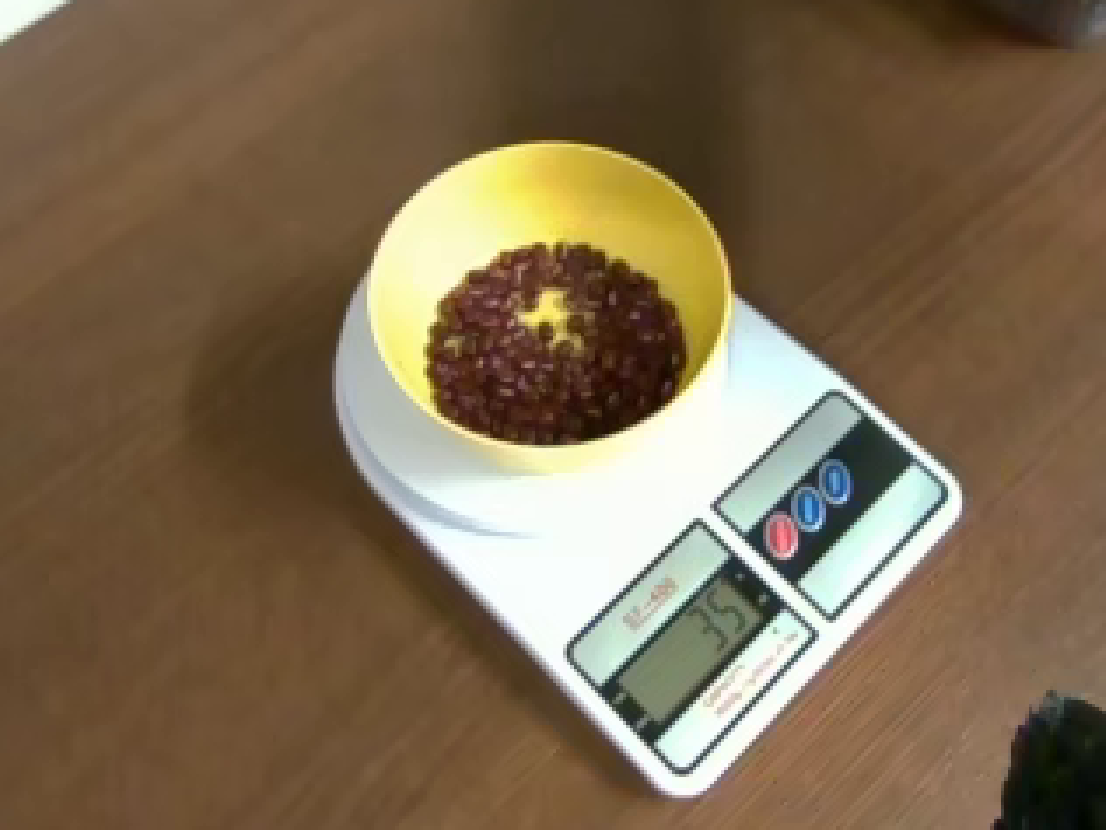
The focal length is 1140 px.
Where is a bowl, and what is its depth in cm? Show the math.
Location: (547, 190)
Edge pixels: (369, 306), (729, 306)
Span in pixels = 729 - 369 = 360 px
Real span ≈ 12.0 cm
Depth = focal length × real span / span in pixels = 1140 × 12.0 / 360 = 38.0 cm
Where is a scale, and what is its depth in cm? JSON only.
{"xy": [680, 572], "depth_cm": 39.0}
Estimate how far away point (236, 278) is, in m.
0.492
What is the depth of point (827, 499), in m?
0.402
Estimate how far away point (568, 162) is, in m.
0.408
